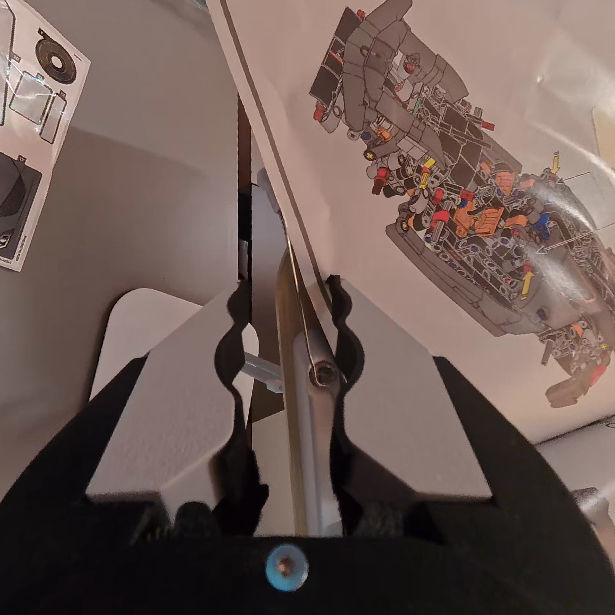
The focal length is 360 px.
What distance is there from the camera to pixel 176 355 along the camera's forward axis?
9.1 cm

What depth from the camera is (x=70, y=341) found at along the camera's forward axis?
0.748ft

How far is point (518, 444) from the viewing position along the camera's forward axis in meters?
0.073

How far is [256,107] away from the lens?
0.143 m

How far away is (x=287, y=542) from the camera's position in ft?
0.168

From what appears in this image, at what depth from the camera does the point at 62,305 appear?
22.4 cm

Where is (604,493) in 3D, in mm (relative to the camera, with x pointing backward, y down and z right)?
(-152, 76, 121)

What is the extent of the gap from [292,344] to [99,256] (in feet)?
0.549

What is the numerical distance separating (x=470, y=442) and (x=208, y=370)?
5.9 centimetres

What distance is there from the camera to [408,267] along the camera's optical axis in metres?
0.153

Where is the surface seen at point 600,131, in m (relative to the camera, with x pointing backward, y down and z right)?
(-0.176, -0.081, 0.134)

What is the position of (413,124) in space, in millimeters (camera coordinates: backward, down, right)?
(-156, -76, 44)

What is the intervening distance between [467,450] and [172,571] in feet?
0.181

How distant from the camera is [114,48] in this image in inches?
10.02

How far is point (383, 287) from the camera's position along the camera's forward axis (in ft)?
0.493

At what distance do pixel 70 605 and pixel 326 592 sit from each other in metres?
0.032
